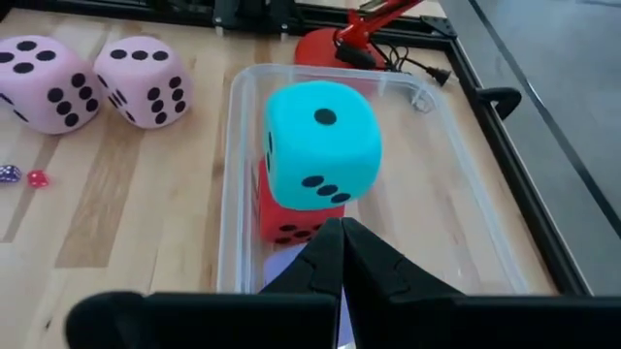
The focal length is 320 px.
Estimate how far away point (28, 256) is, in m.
0.30
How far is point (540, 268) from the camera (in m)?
0.38
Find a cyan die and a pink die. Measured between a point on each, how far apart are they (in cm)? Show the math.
Cyan die: at (322, 137), depth: about 22.2 cm
Pink die: at (139, 66), depth: about 34.4 cm
Gap across the image: about 21.7 cm
Depth gap = 34.4 - 22.2 = 12.2 cm
Total distance = sqrt(gap across the image^2 + depth gap^2) = sqrt(21.7^2 + 12.2^2) = 24.9 cm
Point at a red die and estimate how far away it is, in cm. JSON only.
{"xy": [289, 227], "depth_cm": 28.7}
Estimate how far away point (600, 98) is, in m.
2.12
